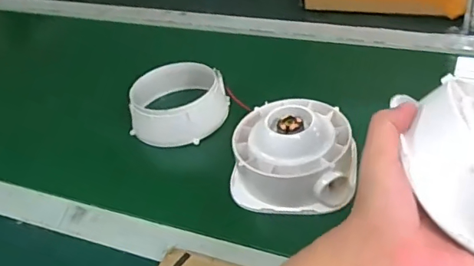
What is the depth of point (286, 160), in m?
0.513
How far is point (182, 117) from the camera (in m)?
0.620
